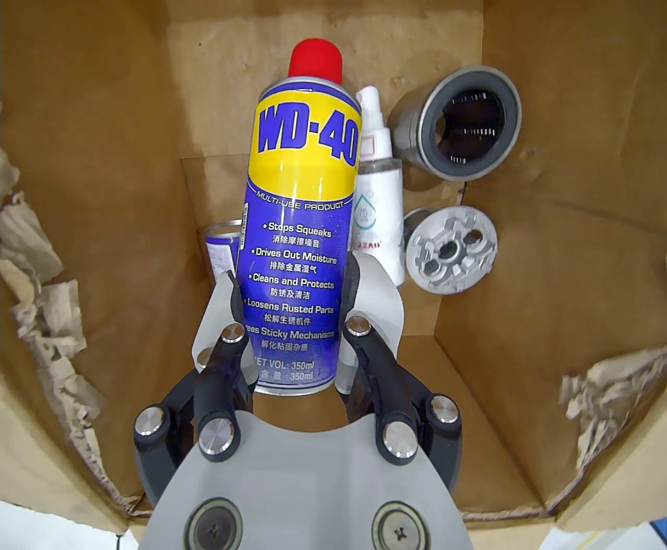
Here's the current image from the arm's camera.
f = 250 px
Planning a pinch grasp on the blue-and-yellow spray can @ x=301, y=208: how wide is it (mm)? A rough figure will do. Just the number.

57

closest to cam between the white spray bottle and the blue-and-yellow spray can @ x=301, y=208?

blue-and-yellow spray can

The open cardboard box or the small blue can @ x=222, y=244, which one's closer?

open cardboard box

